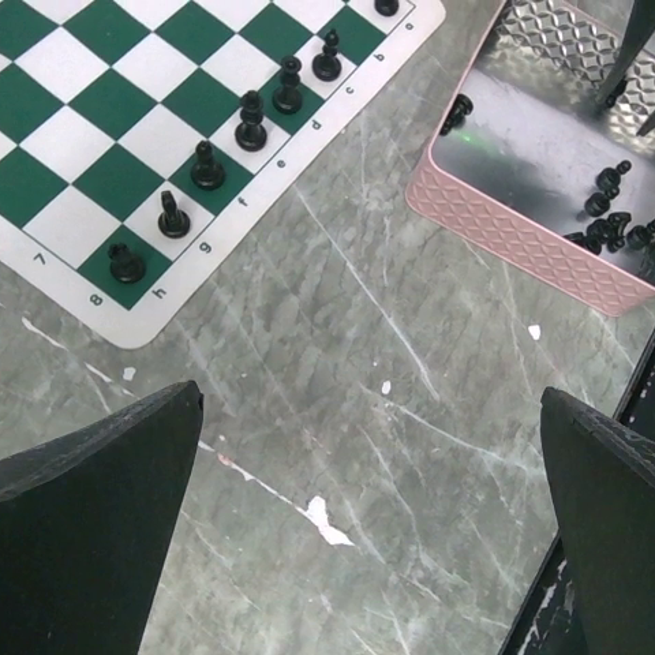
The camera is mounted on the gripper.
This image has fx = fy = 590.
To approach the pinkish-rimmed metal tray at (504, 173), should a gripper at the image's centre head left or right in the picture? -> right
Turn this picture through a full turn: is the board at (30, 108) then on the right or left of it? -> left
